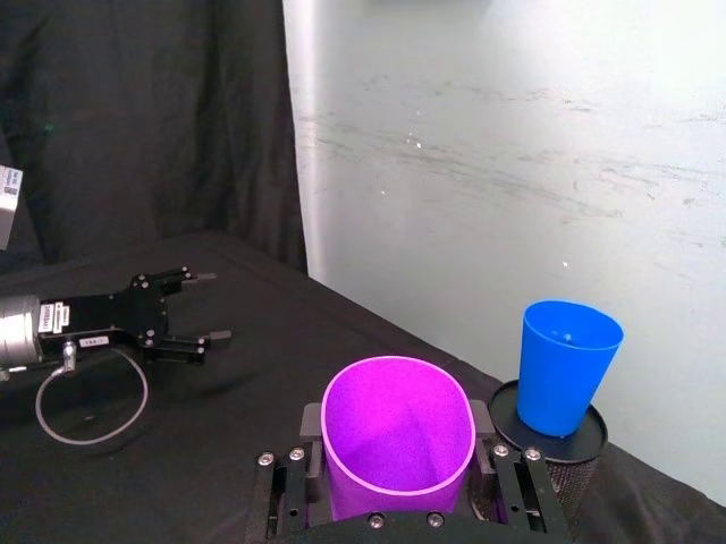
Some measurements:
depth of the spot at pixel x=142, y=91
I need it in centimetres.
79 centimetres
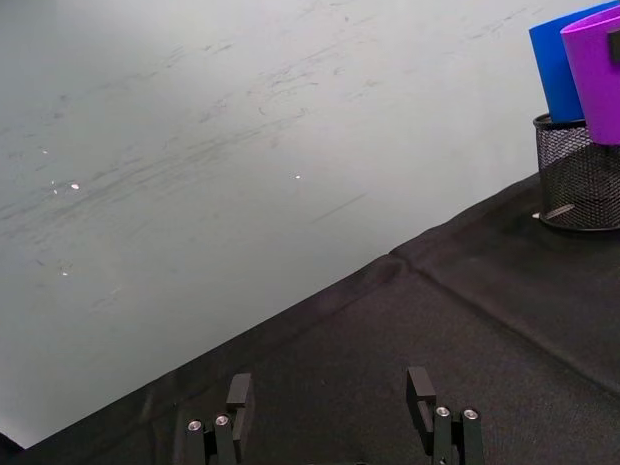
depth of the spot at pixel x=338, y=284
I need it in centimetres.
44 centimetres
